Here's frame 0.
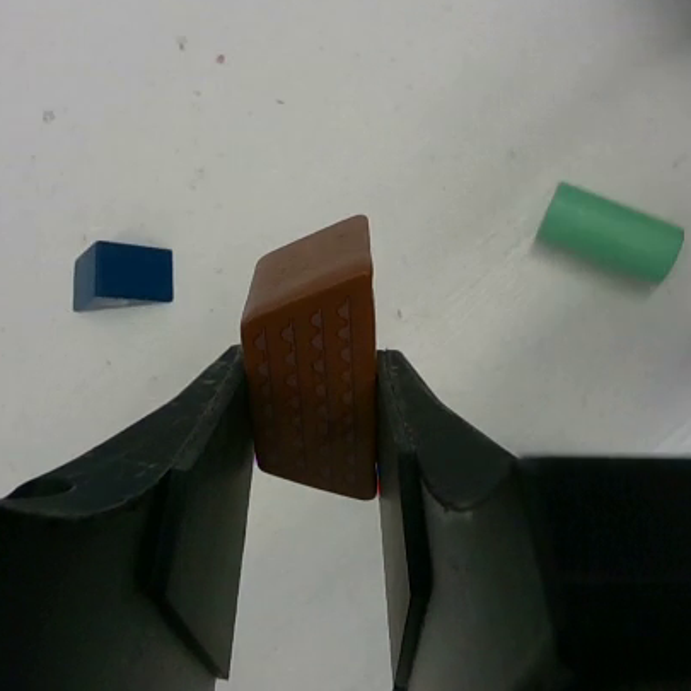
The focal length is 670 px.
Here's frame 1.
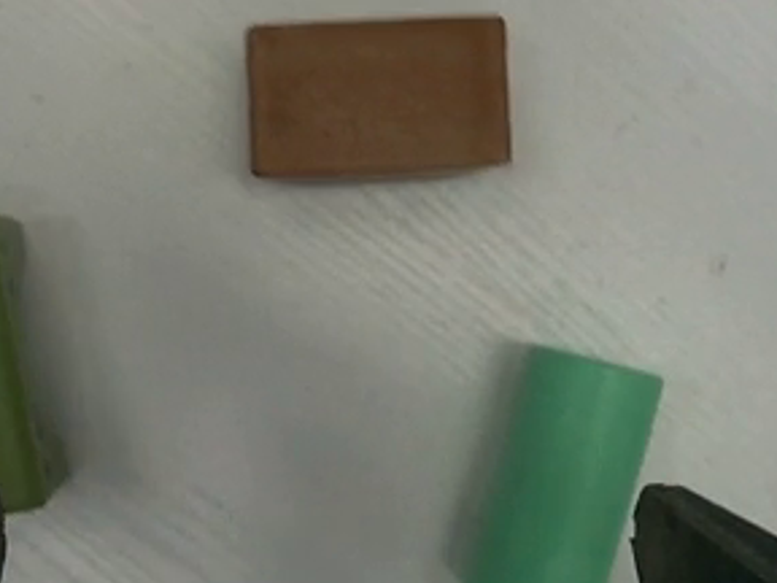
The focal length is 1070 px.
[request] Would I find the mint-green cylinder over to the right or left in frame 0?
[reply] Right.
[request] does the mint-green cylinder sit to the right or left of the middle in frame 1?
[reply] Right.
